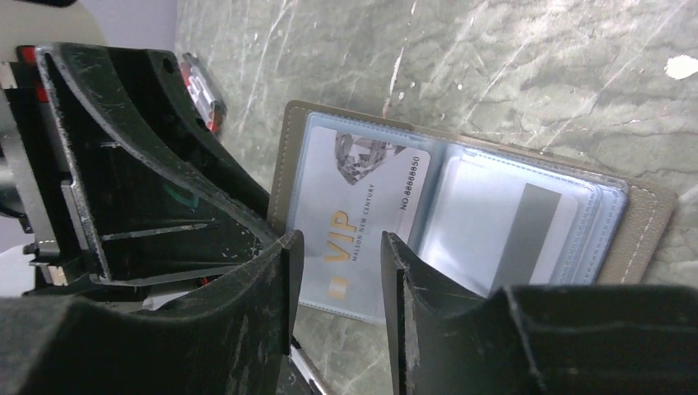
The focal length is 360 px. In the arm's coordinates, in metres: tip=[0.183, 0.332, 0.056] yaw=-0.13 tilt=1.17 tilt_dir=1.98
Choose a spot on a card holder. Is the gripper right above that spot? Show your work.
Card holder: pixel (507, 209)
Spot straight below the gripper: (364, 238)
Offset right in the image ~ 0.052 m
Offset up in the image ~ 0.013 m
Image right, in the arm's axes = (cos(yaw), sin(yaw)) = (cos(-0.13), sin(-0.13)) = (0.992, -0.130)
Image up, in the arm's axes = (-sin(yaw), cos(yaw)) = (0.130, 0.992)
Move = offset right * image right + offset up * image up = 0.052 * (0.992, -0.130) + 0.013 * (0.130, 0.992) = (0.053, 0.006) m
Target = tip + move = (0.183, 0.332) + (0.053, 0.006) = (0.236, 0.338) m
Distance to move = sqrt(0.053**2 + 0.006**2) = 0.053 m
Lined up (within 0.02 m)? 0.053 >= 0.02, so no
